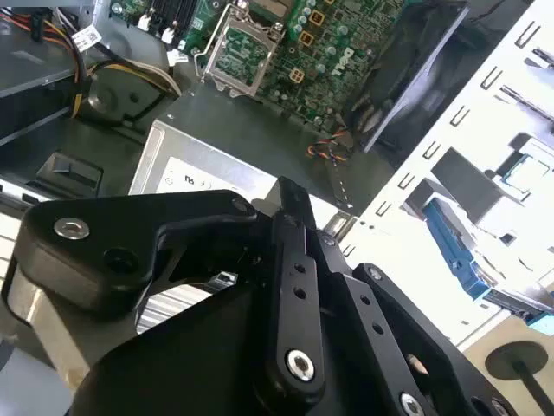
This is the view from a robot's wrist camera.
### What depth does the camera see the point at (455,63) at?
Depth: 186 mm.

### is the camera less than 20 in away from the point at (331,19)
Yes

